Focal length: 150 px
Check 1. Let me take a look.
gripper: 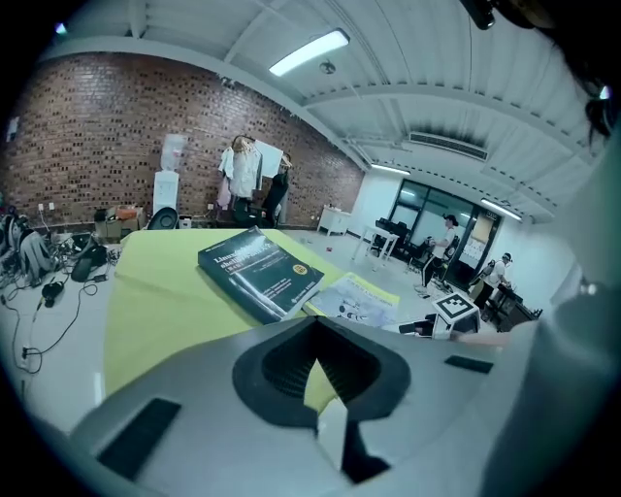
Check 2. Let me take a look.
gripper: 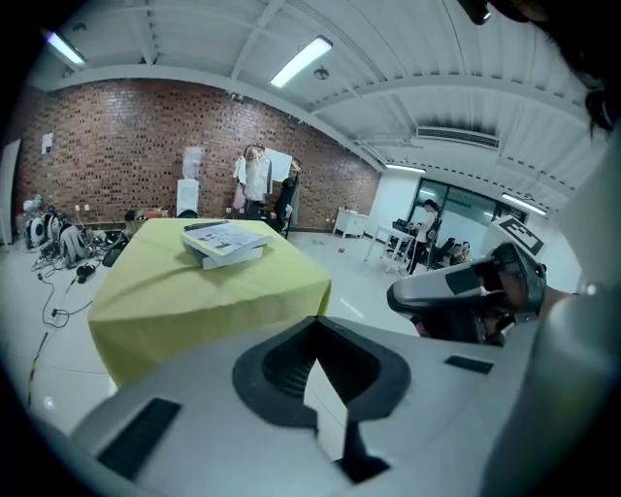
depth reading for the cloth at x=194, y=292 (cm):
25
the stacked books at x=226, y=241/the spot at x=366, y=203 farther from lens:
spot at x=366, y=203
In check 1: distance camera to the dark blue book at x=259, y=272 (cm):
30
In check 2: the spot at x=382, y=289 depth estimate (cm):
209
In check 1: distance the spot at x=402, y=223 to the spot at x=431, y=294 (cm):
265
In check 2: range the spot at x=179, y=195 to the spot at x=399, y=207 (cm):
578
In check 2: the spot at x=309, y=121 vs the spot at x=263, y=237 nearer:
spot at x=263, y=237
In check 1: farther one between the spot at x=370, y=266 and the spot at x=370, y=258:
spot at x=370, y=258
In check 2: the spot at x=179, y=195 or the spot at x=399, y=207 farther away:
spot at x=399, y=207
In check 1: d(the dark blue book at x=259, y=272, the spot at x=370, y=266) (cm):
308
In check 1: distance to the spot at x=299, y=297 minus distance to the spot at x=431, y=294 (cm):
-234
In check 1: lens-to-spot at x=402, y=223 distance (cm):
448
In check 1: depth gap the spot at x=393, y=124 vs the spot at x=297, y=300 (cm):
192
